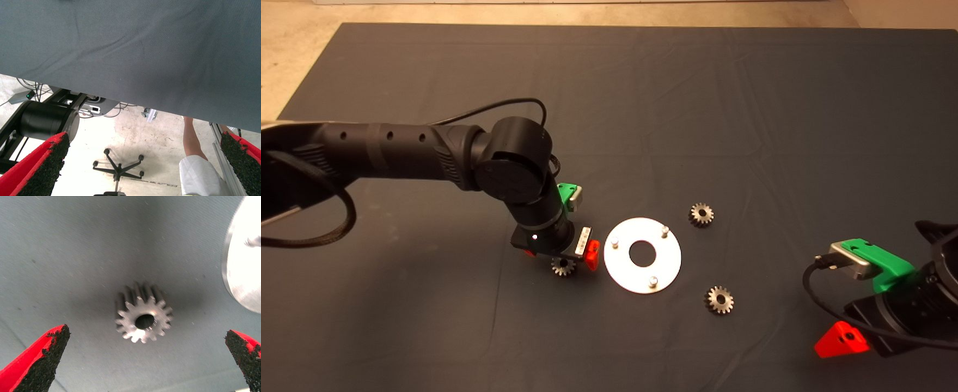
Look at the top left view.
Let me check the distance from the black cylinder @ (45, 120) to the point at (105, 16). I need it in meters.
0.419 metres
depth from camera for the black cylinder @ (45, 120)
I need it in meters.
0.478 metres
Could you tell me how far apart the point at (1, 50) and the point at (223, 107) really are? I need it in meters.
0.312 metres
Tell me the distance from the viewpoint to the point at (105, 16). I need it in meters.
0.168 metres
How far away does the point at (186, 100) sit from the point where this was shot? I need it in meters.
0.226 metres
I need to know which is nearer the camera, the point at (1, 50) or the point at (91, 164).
the point at (1, 50)
